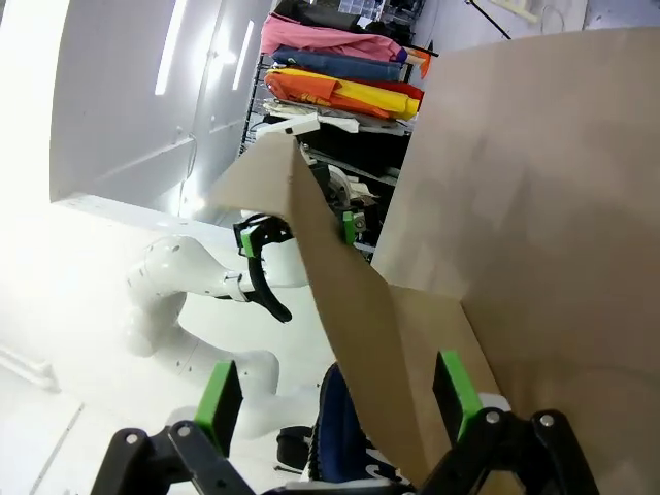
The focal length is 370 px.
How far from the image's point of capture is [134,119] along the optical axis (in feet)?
8.436

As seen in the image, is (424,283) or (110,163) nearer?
(424,283)

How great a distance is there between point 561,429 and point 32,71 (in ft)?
8.034

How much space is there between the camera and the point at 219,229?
2.112 metres

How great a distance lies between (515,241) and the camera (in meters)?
0.309

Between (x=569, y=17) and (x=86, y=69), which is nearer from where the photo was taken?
(x=569, y=17)

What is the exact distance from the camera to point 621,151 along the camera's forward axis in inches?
7.23

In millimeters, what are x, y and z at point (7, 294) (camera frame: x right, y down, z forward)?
(-2466, 299, 2070)

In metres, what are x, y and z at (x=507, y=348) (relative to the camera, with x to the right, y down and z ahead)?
(0.147, 0.077, 0.280)

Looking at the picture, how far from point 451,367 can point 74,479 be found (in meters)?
3.325

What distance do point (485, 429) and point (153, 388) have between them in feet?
9.129

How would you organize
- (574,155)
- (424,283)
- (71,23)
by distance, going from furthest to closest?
(71,23) > (424,283) > (574,155)

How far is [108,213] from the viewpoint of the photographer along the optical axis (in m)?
1.873

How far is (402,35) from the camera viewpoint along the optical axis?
5707 millimetres

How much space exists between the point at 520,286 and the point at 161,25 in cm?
318.6

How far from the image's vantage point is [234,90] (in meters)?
4.969

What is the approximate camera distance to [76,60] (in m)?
1.585

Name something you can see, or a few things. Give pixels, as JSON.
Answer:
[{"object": "lid", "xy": [352, 309]}]
